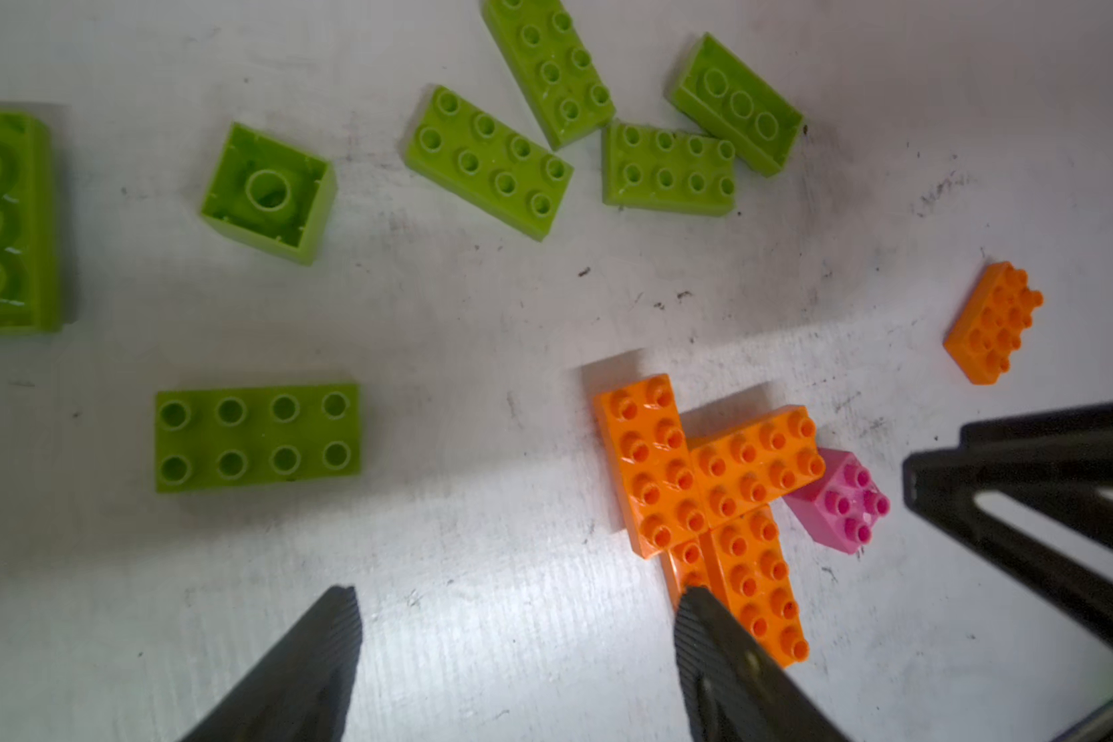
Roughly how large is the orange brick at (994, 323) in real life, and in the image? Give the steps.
Actual size ≈ 6.5 cm
Endpoints: (966, 373), (1024, 271)
Apparent size = √((1024 - 966)² + (373 - 271)²) = 117 px
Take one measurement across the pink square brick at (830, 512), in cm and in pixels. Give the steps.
Actual size ≈ 3.8 cm
Endpoints: (812, 537), (865, 468)
Apparent size = √((865 - 812)² + (537 - 468)²) = 87 px
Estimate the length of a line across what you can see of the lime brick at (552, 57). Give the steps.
Actual size ≈ 3.3 cm
Endpoints: (515, 76), (582, 42)
Apparent size = √((582 - 515)² + (76 - 42)²) = 75 px
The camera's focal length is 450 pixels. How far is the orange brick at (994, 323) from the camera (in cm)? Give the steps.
Distance from the camera = focal length × actual size / apparent size = 450 × 6.5 / 117 = 25.0 cm
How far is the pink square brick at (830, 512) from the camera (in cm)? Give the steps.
Distance from the camera = focal length × actual size / apparent size = 450 × 3.8 / 87 = 19.7 cm
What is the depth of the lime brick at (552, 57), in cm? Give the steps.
Distance from the camera = focal length × actual size / apparent size = 450 × 3.3 / 75 = 19.8 cm
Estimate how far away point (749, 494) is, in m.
0.184
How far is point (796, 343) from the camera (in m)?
0.223
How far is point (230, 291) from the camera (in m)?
0.159
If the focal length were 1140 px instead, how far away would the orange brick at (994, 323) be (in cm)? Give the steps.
Distance from the camera = focal length × actual size / apparent size = 1140 × 6.5 / 117 = 63.3 cm
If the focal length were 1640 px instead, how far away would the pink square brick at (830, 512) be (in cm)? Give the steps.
Distance from the camera = focal length × actual size / apparent size = 1640 × 3.8 / 87 = 71.6 cm
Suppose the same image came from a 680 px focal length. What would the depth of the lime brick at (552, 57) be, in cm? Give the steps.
Distance from the camera = focal length × actual size / apparent size = 680 × 3.3 / 75 = 29.9 cm
